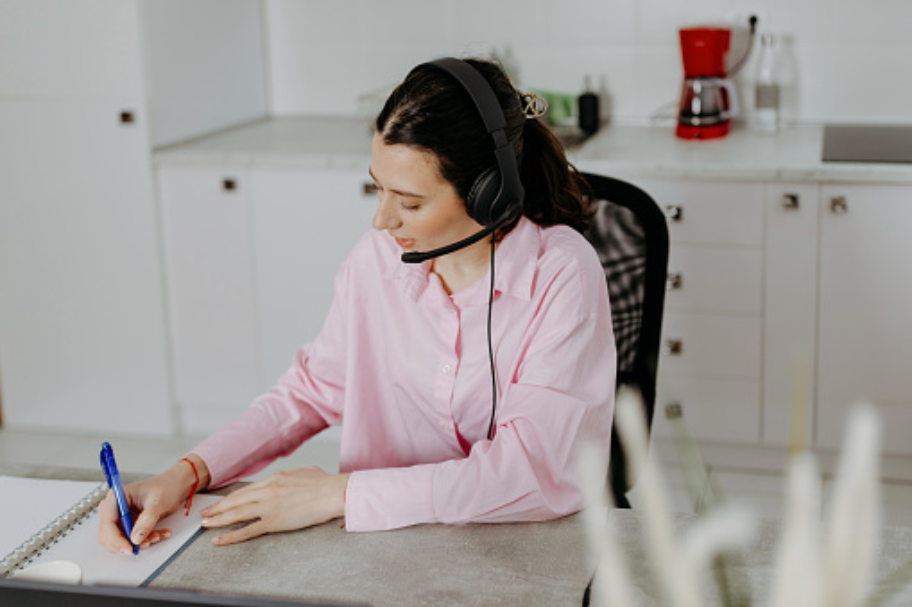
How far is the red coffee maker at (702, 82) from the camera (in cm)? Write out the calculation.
Edge pixels: (709, 26), (705, 139)
Physical size ≈ 29.2 cm
Apparent size = sqrt((709 - 705)^2 + (139 - 26)^2) = 113 px
Focal length ≈ 1140 px
Depth = focal length * physical size / apparent size = 1140 * 29.2 / 113 = 294.6 cm
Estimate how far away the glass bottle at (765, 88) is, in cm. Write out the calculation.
Edge pixels: (767, 33), (766, 132)
Physical size ≈ 26.5 cm
Apparent size = sqrt((767 - 766)^2 + (132 - 33)^2) = 99 px
Depth = focal length * physical size / apparent size = 1140 * 26.5 / 99 = 305.2 cm
